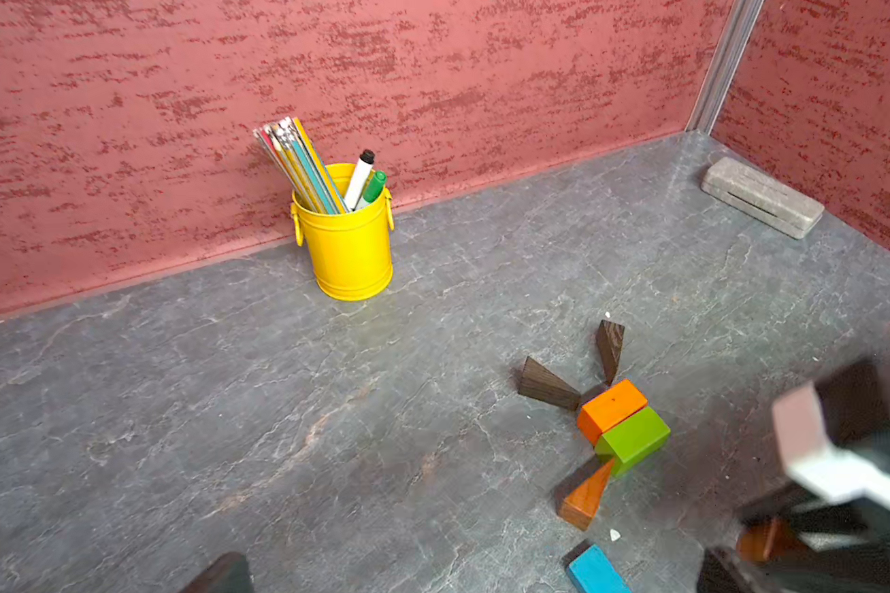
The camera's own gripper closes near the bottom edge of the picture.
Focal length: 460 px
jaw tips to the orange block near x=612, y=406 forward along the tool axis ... 28.6 cm
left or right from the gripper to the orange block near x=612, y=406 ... right
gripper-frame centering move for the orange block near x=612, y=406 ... 12.9 cm right and 18.1 cm down
